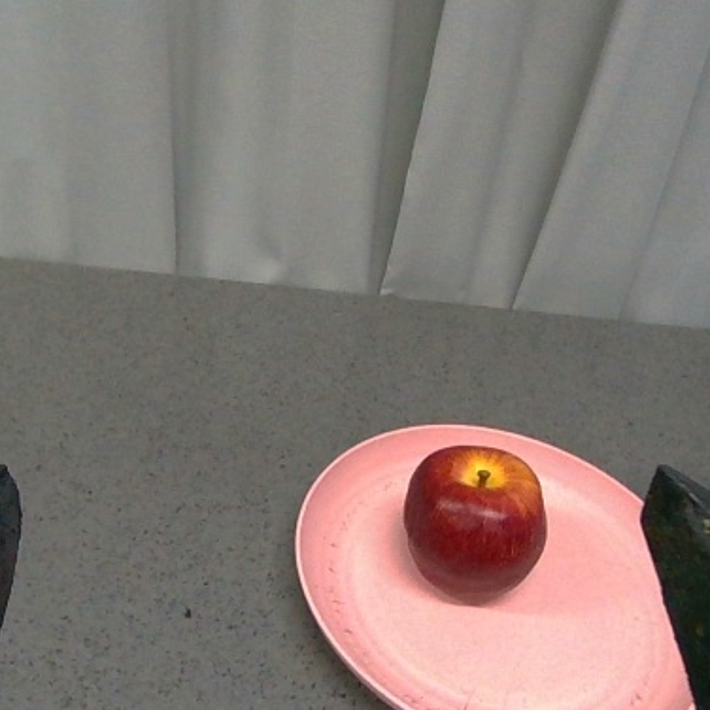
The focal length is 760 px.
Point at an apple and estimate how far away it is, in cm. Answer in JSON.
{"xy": [473, 503], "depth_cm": 39.4}
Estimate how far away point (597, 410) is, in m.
0.600
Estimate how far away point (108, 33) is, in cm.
64.0
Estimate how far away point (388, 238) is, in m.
0.732
